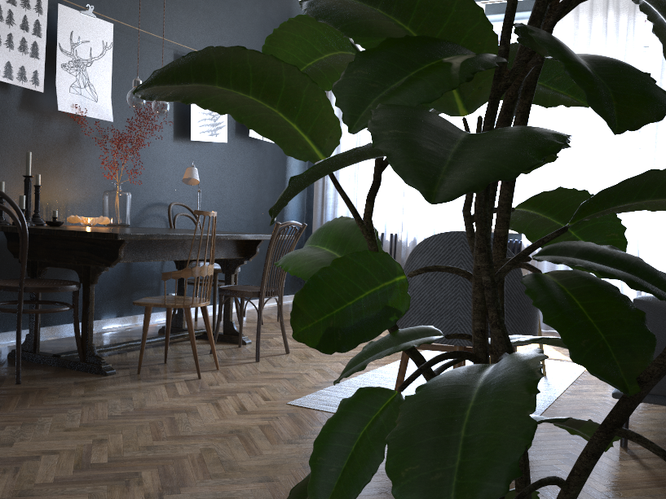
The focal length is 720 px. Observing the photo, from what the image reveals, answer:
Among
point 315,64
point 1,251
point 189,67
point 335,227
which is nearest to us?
point 189,67

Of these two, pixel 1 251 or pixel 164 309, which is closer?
pixel 1 251

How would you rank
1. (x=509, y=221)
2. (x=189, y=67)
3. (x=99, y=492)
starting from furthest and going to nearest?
1. (x=99, y=492)
2. (x=509, y=221)
3. (x=189, y=67)

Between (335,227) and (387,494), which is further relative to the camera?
(387,494)

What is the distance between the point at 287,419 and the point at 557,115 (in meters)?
4.04

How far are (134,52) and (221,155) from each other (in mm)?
1227

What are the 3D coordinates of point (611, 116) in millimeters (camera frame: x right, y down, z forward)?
(182, -87, 473)

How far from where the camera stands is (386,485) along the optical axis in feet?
7.45

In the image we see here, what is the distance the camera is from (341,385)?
3631 millimetres

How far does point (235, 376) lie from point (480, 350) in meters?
3.12

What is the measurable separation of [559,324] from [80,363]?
3437 millimetres

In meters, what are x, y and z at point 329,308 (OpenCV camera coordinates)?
(0.00, 0.06, 0.74)

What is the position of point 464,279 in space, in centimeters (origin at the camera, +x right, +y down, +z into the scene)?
(51, 12, 283)

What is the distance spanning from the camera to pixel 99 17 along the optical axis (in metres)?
4.79

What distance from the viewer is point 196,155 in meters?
5.76

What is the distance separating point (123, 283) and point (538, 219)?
4.58 metres

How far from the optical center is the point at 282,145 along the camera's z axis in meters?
0.83

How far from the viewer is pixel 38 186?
4073 millimetres

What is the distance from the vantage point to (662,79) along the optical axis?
5.59 metres

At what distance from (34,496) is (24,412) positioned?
3.05ft

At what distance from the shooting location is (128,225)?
4.68m

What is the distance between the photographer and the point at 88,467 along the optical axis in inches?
90.5
